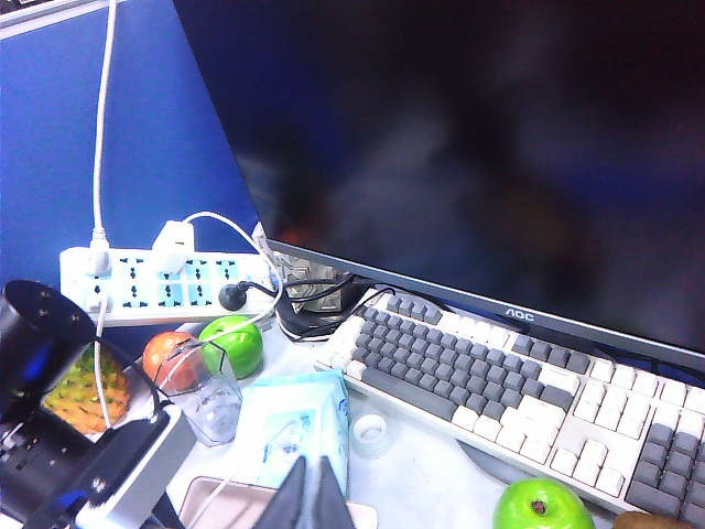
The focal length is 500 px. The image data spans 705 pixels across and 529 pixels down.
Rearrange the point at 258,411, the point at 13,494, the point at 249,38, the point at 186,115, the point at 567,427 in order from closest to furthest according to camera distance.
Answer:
the point at 13,494 → the point at 249,38 → the point at 567,427 → the point at 258,411 → the point at 186,115

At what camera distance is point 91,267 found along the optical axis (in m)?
0.604

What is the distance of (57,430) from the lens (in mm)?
319

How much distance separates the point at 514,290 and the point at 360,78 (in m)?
0.198

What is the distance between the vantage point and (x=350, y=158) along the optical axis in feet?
1.345

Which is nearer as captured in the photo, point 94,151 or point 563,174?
point 563,174

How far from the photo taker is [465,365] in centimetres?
54.2

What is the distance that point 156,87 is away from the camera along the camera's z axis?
67.3 cm

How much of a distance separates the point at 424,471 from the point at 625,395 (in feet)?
0.673

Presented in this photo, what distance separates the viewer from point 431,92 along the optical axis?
0.325 m

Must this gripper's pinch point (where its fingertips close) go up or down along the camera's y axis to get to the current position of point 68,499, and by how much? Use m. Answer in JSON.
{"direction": "down", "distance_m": 0.095}

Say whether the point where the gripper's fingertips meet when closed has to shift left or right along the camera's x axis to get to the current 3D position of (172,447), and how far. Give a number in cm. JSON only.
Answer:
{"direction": "left", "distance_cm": 9.5}

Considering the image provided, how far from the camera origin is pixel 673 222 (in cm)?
28.6

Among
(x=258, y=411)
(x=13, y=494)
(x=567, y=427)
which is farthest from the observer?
(x=258, y=411)

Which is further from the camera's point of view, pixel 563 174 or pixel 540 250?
pixel 540 250

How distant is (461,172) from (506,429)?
0.878ft

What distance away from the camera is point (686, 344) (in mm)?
334

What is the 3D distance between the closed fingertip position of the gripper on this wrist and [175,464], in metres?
0.222

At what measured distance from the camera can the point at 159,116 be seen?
2.248 ft

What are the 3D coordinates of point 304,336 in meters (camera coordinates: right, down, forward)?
(-0.075, 0.102, 0.691)

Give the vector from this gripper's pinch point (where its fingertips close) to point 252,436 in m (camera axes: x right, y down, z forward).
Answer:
(-0.104, 0.148, 0.439)

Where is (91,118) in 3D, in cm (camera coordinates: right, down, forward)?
(-32.4, -17.6, 61.2)

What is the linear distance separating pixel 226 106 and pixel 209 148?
31.2 centimetres

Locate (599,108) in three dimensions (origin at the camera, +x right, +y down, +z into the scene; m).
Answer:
(0.129, -0.083, 0.270)

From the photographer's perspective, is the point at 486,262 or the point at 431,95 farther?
the point at 486,262

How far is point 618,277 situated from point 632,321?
0.039 m

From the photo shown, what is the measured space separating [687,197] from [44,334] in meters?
0.369
